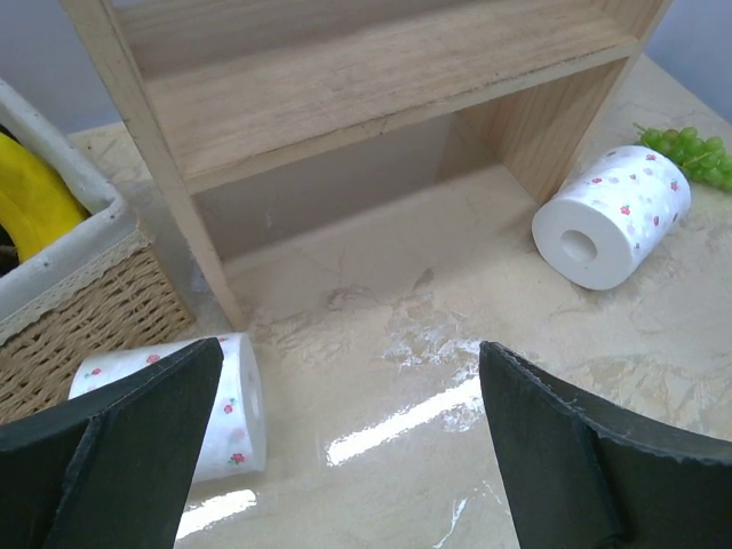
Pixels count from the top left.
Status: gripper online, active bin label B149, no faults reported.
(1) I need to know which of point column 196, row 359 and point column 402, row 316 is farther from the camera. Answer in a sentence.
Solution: My answer is point column 402, row 316.
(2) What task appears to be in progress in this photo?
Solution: The gripper appears to be handling or arranging paper rolls around a wooden shelf, although the exact task is not certain.
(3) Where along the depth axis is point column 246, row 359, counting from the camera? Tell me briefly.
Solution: Looks like 35.0 cm.
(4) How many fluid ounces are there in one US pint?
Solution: 16 US fluid ounces
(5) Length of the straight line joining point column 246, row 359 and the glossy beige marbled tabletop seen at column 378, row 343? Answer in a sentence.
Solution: They're about 14.0 cm apart.
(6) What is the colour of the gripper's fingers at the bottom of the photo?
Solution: The gripper's fingers are black.
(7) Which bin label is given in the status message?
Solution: The active bin label is B149.
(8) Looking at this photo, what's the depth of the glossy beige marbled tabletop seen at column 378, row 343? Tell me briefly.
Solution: About 44.4 cm.
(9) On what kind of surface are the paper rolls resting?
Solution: A glossy, marbled surface
